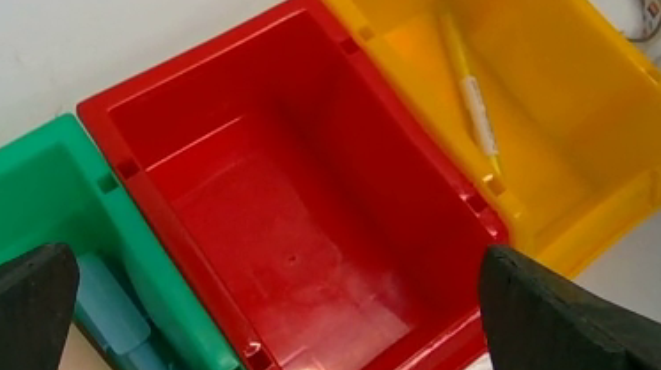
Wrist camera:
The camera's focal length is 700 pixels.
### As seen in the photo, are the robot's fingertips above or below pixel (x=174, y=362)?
above

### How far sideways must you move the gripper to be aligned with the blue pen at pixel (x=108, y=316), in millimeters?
79 millimeters to the left

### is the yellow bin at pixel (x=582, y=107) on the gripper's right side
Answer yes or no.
yes

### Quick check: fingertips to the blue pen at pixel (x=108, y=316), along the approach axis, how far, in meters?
0.066 meters

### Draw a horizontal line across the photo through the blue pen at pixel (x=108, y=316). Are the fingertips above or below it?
above

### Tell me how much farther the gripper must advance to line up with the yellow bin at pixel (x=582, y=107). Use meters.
0.175 meters

